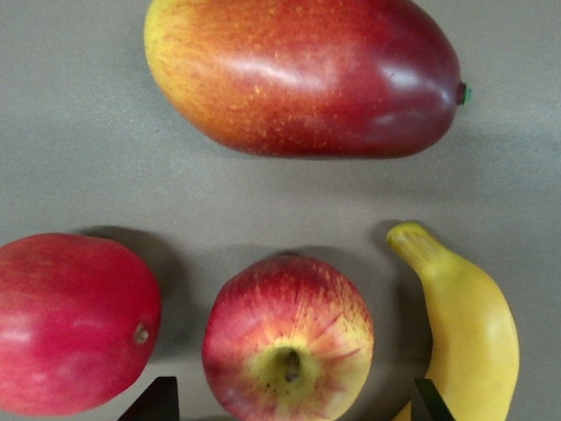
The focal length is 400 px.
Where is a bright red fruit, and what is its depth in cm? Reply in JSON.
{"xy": [66, 322], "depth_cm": 14.1}
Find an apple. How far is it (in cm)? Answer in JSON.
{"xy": [289, 356], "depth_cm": 15.9}
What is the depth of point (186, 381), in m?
0.221
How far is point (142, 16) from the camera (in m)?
0.177
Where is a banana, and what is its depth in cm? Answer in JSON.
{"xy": [454, 359], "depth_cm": 18.4}
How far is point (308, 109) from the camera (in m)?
0.135
